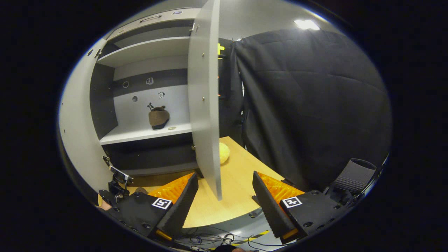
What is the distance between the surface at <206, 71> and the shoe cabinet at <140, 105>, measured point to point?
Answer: About 61.4 cm
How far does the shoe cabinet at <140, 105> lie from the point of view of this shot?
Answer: About 52.8 cm
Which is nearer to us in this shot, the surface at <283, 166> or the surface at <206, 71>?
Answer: The surface at <206, 71>
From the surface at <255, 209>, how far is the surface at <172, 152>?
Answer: About 54.4 cm
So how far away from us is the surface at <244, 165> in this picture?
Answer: About 67.7 cm
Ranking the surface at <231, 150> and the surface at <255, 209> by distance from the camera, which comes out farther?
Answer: The surface at <231, 150>
